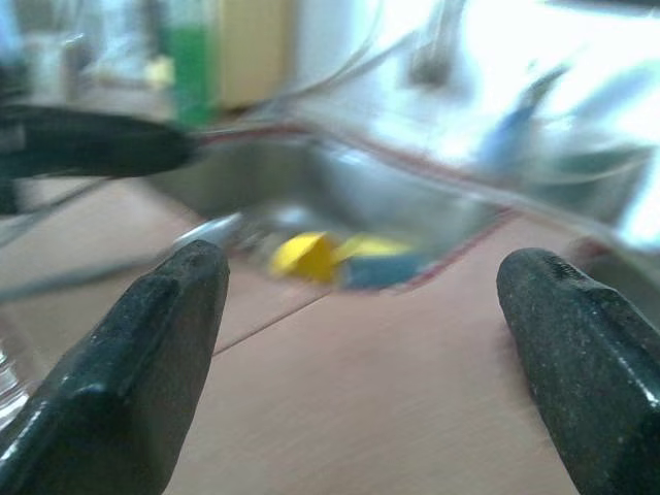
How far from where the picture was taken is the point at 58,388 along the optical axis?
2.14 inches

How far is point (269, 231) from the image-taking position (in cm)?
64.7

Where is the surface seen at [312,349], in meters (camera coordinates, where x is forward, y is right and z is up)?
(0.224, -0.009, -0.058)

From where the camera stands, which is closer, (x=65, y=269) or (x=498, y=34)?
(x=65, y=269)

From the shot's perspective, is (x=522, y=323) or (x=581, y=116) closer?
(x=522, y=323)

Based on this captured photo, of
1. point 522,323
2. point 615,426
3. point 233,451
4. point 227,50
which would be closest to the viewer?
point 615,426

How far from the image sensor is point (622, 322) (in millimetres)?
66

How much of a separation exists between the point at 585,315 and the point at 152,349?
0.070 metres

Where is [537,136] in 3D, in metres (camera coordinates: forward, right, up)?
(0.433, 0.220, 0.111)

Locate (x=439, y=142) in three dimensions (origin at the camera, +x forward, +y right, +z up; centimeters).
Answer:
(61.4, 16.4, 14.8)

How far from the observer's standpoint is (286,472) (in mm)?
161

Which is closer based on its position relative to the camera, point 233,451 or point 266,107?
point 233,451

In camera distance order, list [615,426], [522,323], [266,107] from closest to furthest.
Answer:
[615,426] → [522,323] → [266,107]

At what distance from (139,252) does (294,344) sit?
146 millimetres

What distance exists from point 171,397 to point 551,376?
0.069m

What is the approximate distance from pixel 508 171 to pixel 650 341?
48.7 cm

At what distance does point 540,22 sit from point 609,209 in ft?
0.781

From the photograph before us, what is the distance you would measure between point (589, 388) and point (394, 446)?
0.414 ft

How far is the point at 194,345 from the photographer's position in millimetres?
76

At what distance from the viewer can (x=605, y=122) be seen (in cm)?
47.1

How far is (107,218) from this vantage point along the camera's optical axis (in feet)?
1.114

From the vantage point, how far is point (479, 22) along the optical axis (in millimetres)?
529

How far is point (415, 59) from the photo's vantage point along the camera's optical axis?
0.599 m
